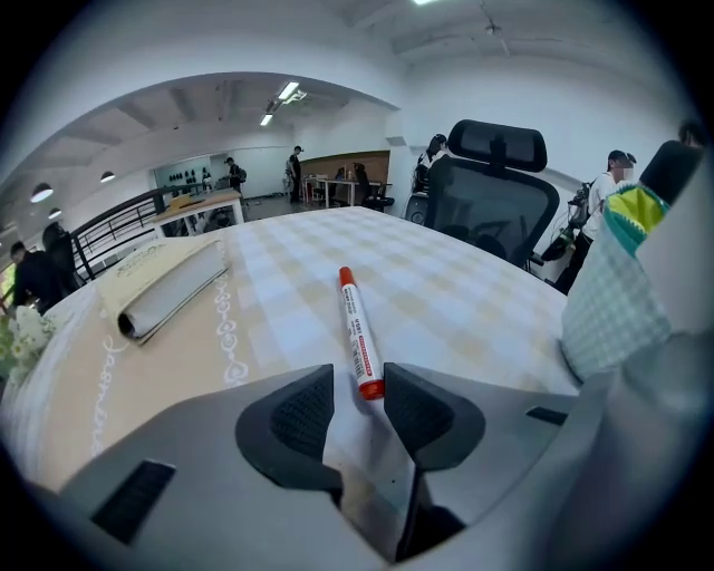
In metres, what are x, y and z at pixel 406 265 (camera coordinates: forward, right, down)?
(0.242, 0.075, -0.026)

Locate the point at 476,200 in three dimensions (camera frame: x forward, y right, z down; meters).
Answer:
(0.536, 0.473, -0.328)

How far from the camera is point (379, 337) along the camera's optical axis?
0.453ft

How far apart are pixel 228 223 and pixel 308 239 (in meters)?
3.56

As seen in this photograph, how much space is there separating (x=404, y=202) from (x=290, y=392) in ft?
11.10

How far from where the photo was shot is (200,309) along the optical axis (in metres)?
0.15

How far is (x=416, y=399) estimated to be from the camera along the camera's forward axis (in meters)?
0.06

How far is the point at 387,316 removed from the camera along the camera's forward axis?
0.521 feet

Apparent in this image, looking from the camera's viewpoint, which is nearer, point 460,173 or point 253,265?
point 253,265

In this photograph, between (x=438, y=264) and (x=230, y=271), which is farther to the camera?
(x=438, y=264)

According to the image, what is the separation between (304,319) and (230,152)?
217.57 inches

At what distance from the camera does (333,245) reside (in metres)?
0.29

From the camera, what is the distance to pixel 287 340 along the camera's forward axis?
0.13m

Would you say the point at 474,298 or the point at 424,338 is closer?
the point at 424,338

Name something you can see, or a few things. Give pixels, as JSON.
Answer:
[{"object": "black mesh office chair", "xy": [491, 190]}, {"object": "flat beige book", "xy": [167, 290]}]

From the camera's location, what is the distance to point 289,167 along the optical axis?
12.935ft

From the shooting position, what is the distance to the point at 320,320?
15.1 centimetres

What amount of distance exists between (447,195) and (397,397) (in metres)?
0.77
